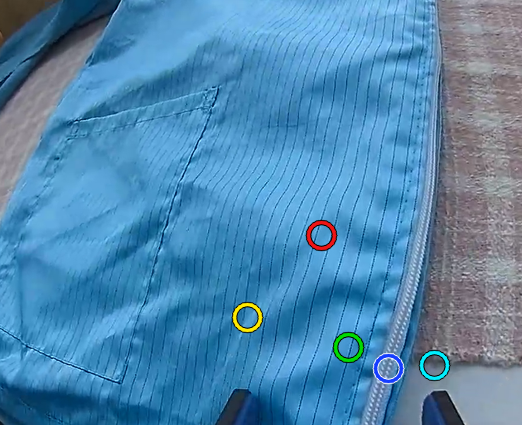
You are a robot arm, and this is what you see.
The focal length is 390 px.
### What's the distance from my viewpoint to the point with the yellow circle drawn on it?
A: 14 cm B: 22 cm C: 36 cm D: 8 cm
A: 14 cm

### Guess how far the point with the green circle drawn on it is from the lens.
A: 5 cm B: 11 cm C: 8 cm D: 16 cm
B: 11 cm

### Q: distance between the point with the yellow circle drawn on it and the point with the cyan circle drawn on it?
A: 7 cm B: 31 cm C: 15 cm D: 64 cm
A: 7 cm

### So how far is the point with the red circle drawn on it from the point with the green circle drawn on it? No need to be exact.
4 cm

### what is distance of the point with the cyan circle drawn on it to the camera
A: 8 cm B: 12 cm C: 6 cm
B: 12 cm

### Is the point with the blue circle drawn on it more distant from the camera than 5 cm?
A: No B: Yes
B: Yes

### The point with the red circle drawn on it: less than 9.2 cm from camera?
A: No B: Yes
A: No

